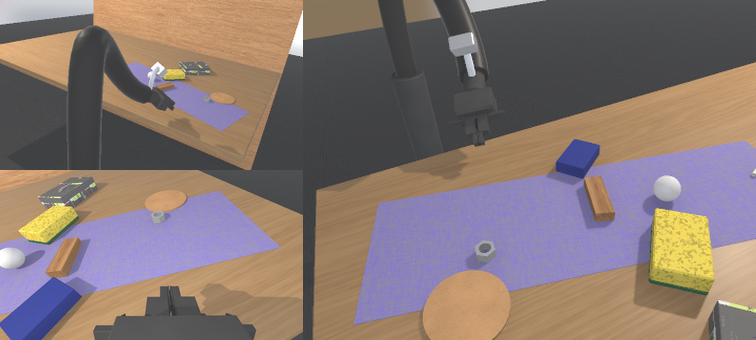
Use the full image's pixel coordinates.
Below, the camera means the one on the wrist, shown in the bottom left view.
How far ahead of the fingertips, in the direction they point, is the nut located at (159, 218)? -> 18.8 cm
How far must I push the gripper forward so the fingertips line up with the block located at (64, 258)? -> 11.6 cm
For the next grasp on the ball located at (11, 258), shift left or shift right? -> left
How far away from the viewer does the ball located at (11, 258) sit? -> 27.4 cm
